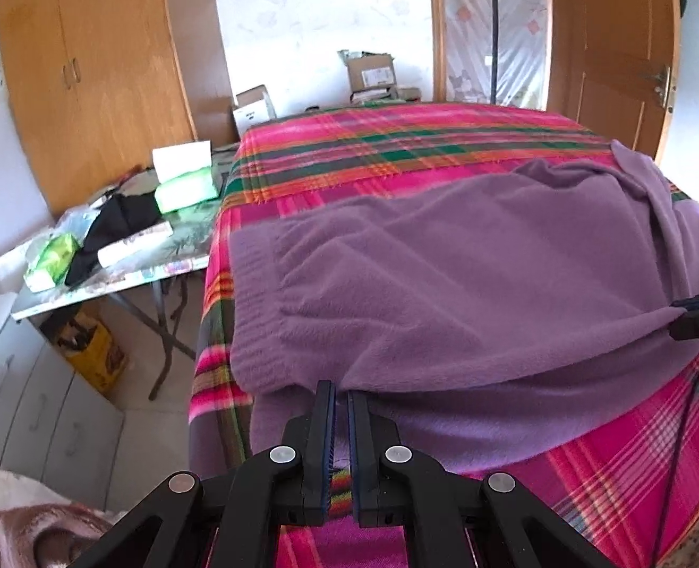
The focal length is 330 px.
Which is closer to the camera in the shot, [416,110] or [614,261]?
[614,261]

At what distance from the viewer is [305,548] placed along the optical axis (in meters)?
0.101

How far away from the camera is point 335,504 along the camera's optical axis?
4.51 inches

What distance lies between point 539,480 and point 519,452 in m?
0.020

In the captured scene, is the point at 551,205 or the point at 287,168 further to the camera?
the point at 287,168

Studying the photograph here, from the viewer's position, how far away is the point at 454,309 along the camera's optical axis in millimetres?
154

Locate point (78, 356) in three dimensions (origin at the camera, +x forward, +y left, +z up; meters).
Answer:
(0.753, 0.861, -0.215)

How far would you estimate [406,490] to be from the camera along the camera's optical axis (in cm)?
6.6

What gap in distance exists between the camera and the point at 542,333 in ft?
0.476

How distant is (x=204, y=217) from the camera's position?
1.834 ft

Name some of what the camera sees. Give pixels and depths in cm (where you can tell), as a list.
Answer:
- purple fleece garment (453, 284): 17.0 cm
- wooden wardrobe (97, 71)
- pink plaid bedspread (399, 152): 38.1 cm

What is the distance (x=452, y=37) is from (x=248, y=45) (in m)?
1.069

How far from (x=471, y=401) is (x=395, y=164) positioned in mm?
290

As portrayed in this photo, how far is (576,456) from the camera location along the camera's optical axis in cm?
11.5

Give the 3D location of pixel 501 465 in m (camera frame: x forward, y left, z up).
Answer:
(0.116, -0.067, -0.078)

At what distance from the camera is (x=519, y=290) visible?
0.168 metres

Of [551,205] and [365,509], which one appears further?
[551,205]

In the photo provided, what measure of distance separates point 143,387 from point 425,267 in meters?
1.123
